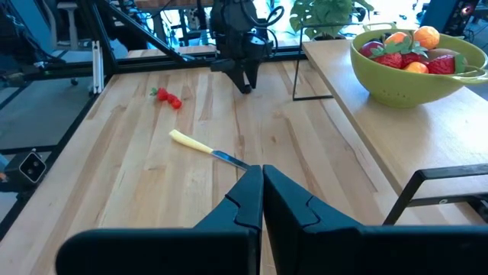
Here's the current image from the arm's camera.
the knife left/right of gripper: Left.
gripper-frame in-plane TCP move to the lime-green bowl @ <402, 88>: Right 17.9 centimetres, up 0.6 centimetres.
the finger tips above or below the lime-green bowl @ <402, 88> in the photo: Below.
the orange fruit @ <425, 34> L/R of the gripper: Right.
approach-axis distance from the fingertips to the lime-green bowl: 19.8 centimetres.
